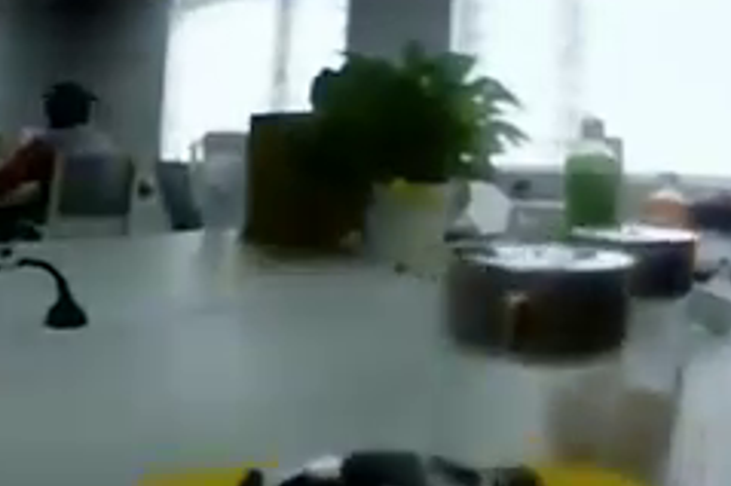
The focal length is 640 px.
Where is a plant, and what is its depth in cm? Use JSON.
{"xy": [420, 120], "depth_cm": 102.1}
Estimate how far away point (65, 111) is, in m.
2.673
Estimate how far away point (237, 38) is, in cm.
391.0
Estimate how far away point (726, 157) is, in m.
2.234
